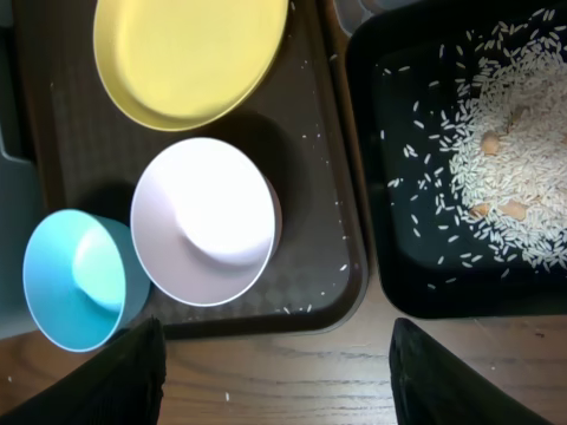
Question: How far apart, point to point, are the point at 223,129 and the point at 417,367 (cm)? Just the number.
Answer: 26.3

Question: Would the point at 171,231 be farther from the viewpoint than the point at 379,338?
Answer: yep

Question: Depth of the point at 332,252 from the viewer (cm)? Just the number.
Answer: 28.2

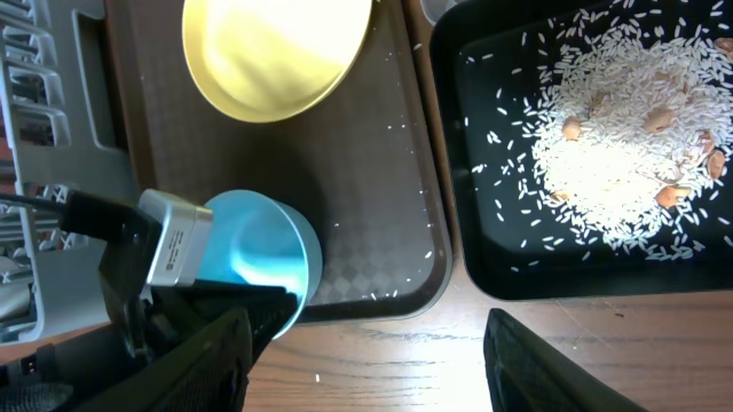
Question: How far apart, point to point, are the point at 302,80 and the point at 512,383 (cm)? Just the number.
Answer: 28.6

Question: Would the point at 164,314 be farther from the viewpoint than the point at 596,239?
Answer: nope

Question: Depth of the point at 529,374 from the viewer (cm)? Just the number.
Answer: 6.7

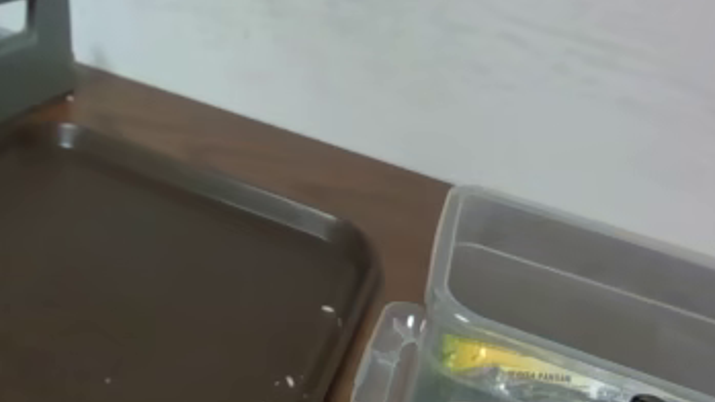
Question: How far apart, point to point, are the point at 72,193 and the point at 552,115 (cm)? Just the number.
Answer: 38.7

Question: Would the point at 11,158 be farther from the viewpoint than the point at 496,378?
Answer: yep

Question: Depth of the point at 72,193 from the viewer (cm)? Just the number.
Answer: 44.0

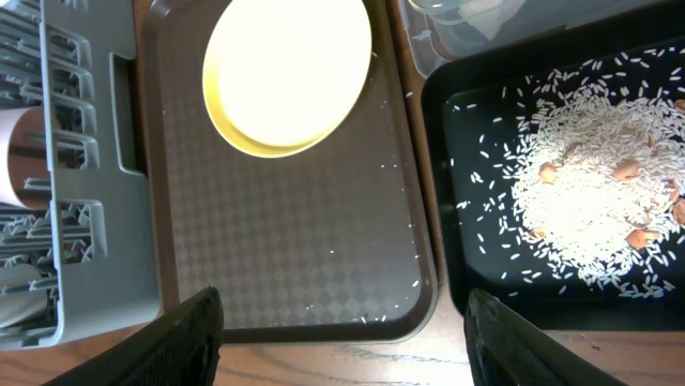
Question: How far apart, point to point, are the point at 420,130 and the point at 373,188 (cm)? Just the number.
Answer: 6.2

Question: Would the point at 306,212 be farther from the viewpoint than the point at 150,118?
Answer: nope

Question: Depth of the point at 420,130 from the viewer (cm)? Just the number.
Answer: 28.9

